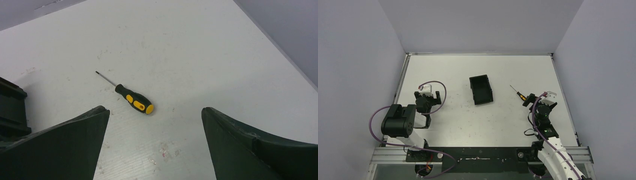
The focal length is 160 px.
Q: teleop check: sideways distance from claw to the bin near 11,108? (Unit: m) Use a full sentence.
A: With respect to the gripper tips, the lateral displacement of the bin near 11,108 is 0.264 metres to the left.
Q: Along the line the hand is pointing, how far ahead of the fingertips does the screwdriver near 134,100 lie? (Unit: m) Use a full sentence.
A: The forward distance from the fingertips along the tool axis to the screwdriver near 134,100 is 0.079 metres.
Q: Camera view: the screwdriver near 134,100 left or right of the gripper? Use a full sentence.
A: Relative to my fingers, the screwdriver near 134,100 is on my left.
Q: Still short of the bin near 11,108 after the jaws advance 0.2 metres straight ahead? Return a boolean.
A: false
